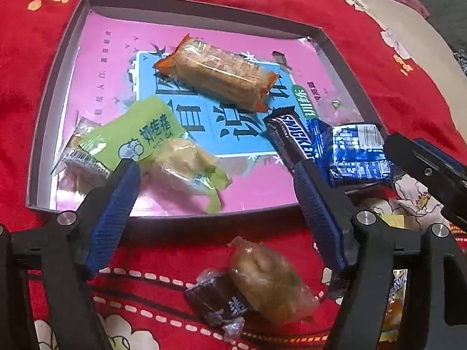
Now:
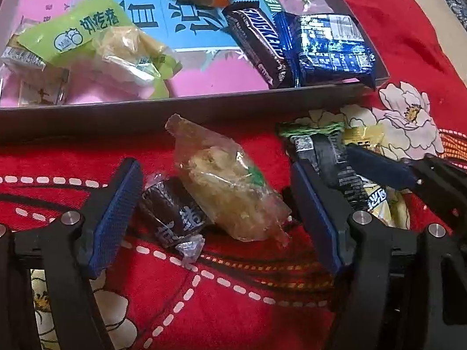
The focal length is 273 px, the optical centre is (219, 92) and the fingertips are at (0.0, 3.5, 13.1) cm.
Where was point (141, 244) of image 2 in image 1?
[189, 323]
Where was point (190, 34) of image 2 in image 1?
[233, 139]
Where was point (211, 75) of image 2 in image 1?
[253, 182]
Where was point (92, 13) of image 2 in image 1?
[149, 120]
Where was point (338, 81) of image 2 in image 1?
[361, 185]
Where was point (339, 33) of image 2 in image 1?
[365, 142]
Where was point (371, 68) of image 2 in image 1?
[390, 174]
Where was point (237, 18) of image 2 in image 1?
[276, 126]
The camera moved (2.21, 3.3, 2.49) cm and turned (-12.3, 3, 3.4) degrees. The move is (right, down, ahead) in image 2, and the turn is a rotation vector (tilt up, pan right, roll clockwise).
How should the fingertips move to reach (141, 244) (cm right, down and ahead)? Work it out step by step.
Same point in image 1: (189, 323)
Lens distortion: too large to triangulate
Estimated depth ≈ 11.3 cm
Right of the camera ≈ -3.8 cm
Down from the camera ≈ 7.4 cm
From the fingertips = (right, down, depth) - fingertips = (-3.8, 7.4, 11.3) - (0.0, 3.5, 13.1) = (-3.8, 3.9, -1.8) cm
Between the fingers? no
